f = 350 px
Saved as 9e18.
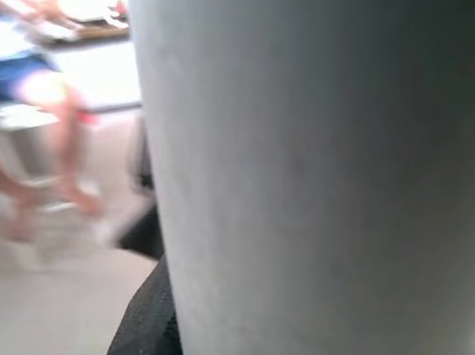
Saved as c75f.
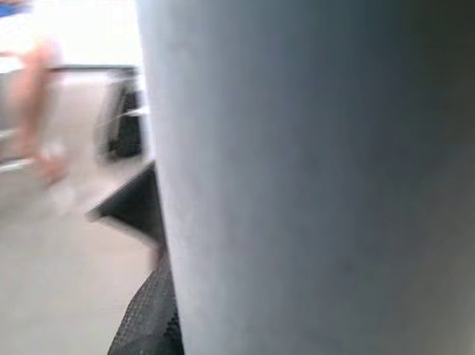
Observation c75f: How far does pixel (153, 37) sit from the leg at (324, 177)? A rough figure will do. Straight line: 30 mm.
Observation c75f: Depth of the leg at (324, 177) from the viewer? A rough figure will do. 44 mm from the camera.
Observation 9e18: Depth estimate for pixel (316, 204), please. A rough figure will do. The depth is 48 mm.
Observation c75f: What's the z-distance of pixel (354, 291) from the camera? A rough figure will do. 50 mm, roughly.
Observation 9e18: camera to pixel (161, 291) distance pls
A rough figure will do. That's 69 mm.
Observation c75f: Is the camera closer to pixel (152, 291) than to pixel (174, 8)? no
